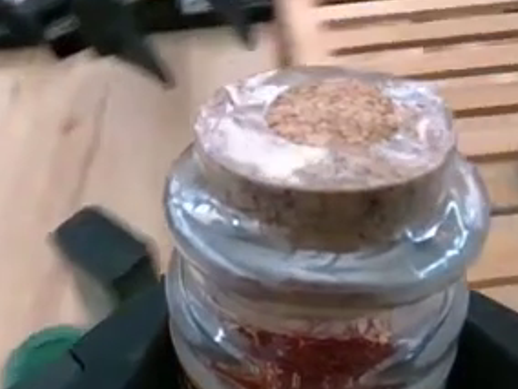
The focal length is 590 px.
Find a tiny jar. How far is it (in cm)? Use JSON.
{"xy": [327, 199], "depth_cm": 6.4}
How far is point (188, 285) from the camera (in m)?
0.078
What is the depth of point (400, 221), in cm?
6.7
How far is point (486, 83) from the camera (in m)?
0.241
